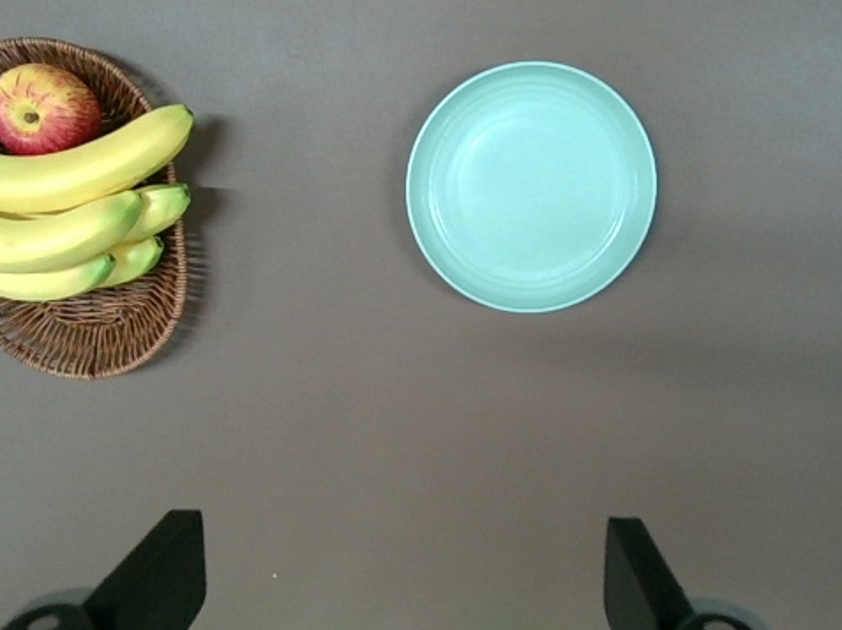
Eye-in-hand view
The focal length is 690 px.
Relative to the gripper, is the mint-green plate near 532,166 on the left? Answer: no
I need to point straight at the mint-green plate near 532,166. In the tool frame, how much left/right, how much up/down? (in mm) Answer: Right 78 millimeters and up 134 millimeters.
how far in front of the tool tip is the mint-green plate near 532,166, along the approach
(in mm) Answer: 413 millimeters.
